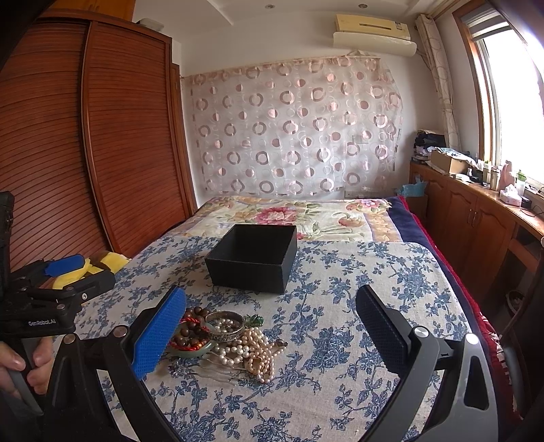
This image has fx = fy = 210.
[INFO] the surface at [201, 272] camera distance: 1.3 ft
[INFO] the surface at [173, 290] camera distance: 0.3 ft
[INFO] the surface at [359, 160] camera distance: 6.4 ft
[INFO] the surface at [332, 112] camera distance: 5.9 ft
